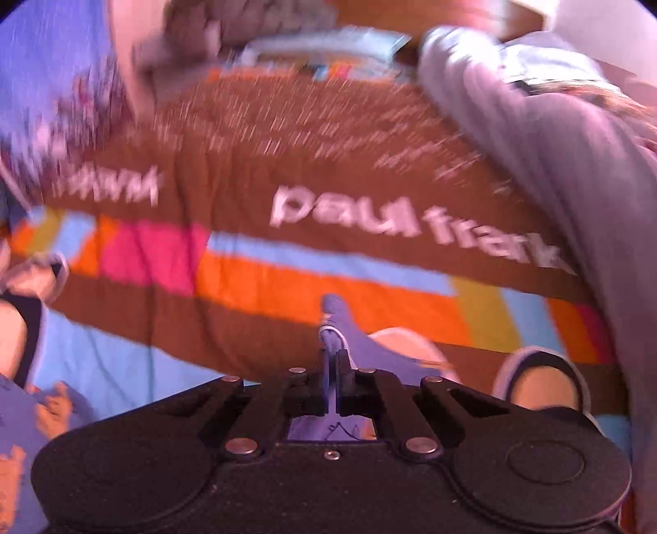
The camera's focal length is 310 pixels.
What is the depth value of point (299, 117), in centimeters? about 56.3 cm
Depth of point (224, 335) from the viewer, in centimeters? about 24.4 cm
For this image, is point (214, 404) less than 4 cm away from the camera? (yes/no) no
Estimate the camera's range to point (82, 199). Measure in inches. about 13.5 in
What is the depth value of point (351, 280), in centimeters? about 29.6 cm
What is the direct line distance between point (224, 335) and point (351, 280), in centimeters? about 12.9 cm
